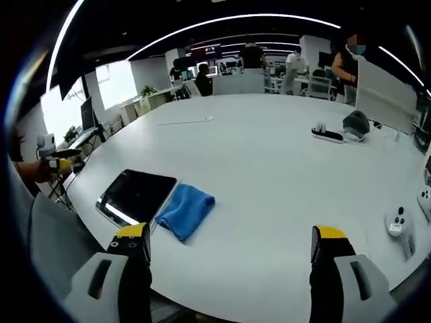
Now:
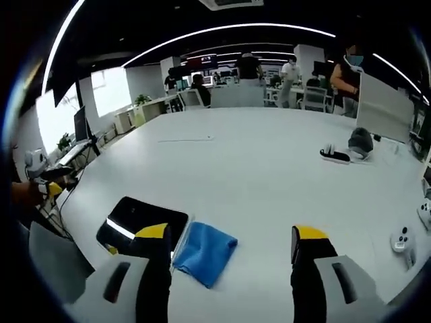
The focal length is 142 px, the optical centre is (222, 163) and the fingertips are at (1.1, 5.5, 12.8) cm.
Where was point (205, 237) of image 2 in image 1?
[186, 194]
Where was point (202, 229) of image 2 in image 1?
[185, 188]
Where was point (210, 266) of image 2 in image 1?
[186, 220]
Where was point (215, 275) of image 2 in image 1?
[190, 230]
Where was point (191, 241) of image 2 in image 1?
[174, 200]
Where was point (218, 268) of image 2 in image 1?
[193, 223]
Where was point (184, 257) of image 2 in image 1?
[165, 212]
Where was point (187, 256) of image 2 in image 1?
[168, 210]
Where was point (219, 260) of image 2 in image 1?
[195, 215]
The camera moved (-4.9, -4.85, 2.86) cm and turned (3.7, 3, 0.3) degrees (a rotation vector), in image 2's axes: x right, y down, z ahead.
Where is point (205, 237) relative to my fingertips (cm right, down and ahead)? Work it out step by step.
Match in image 1: (186, 194)
Lens distortion: too large to triangulate
Depth ~ 20.8 cm
Right of the camera ~ -2.8 cm
Down from the camera ~ 12.1 cm
Offset = (right, down, depth) - fingertips = (-2.8, 12.1, 20.8) - (1.1, 5.5, 12.8) = (-3.9, 6.6, 8.0) cm
If I closed now, would that point be between the fingertips? no
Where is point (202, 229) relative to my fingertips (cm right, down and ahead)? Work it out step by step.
Match in image 1: (185, 188)
Lens distortion: too large to triangulate
Depth ~ 22.1 cm
Right of the camera ~ -3.4 cm
Down from the camera ~ 11.4 cm
Offset = (right, down, depth) - fingertips = (-3.4, 11.4, 22.1) - (1.1, 5.5, 12.8) = (-4.5, 5.9, 9.3) cm
If I closed now, would that point be between the fingertips? no
